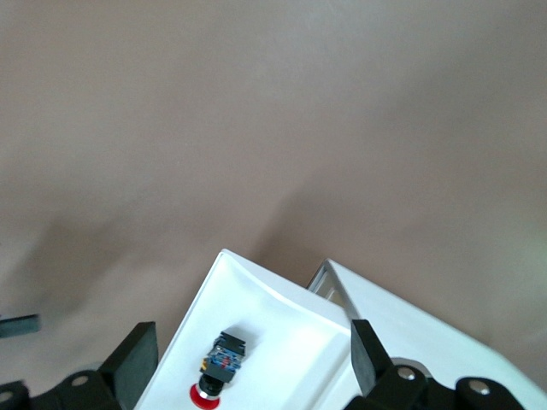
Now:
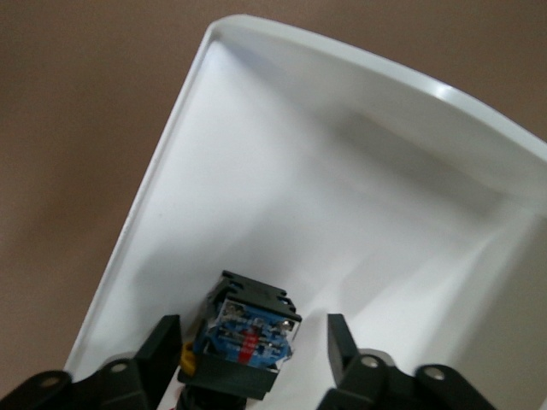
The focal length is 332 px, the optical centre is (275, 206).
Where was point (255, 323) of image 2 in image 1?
[227, 354]
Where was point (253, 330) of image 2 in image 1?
[226, 357]
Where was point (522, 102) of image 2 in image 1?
[424, 231]
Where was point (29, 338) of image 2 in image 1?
hidden
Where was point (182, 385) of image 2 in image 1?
[202, 374]
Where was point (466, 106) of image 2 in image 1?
[286, 302]
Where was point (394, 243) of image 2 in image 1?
[294, 327]
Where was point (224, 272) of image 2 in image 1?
[221, 333]
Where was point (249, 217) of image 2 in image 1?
[232, 313]
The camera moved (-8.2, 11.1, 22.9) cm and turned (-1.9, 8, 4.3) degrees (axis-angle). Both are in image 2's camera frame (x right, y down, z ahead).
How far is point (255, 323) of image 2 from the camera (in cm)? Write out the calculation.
In image 1: (227, 354)
Lens distortion: small
Corrected for the turn = (227, 354) rotated by (1.9, -8, -4.3) degrees = (191, 350)
Parallax in x = 191 − 255 = -64 px
Pixels from centre = 191 − 275 = -84 px
Depth = (focal length × move right − pixels from centre × move ahead) / parallax = (332 × (-8.2) − (-84) × 22.9) / (-64) = (-2722.4 − (-1923.6)) / (-64) = -798.8 / (-64) = 12.5 cm
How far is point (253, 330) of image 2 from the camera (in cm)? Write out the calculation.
In image 1: (226, 357)
Lens distortion: small
Corrected for the turn = (226, 357) rotated by (1.9, -8, -4.3) degrees = (190, 353)
Parallax in x = 190 − 253 = -63 px
Pixels from centre = 190 − 275 = -85 px
Depth = (focal length × move right − pixels from centre × move ahead) / parallax = (332 × (-8.2) − (-85) × 22.9) / (-63) = (-2722.4 − (-1946.5)) / (-63) = -775.9 / (-63) = 12.3 cm
